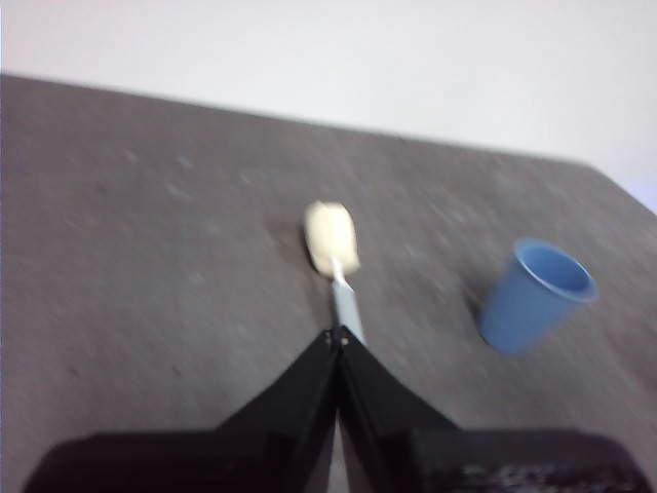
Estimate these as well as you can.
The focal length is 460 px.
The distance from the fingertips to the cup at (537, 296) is 0.374 m.
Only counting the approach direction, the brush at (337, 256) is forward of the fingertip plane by 0.348 m.
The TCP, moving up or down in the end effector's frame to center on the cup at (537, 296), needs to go 0.131 m down.
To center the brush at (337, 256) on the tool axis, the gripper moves 0.001 m to the right and 0.111 m down.
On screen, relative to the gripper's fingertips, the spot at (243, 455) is lower.
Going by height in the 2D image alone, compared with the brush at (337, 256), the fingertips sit lower.
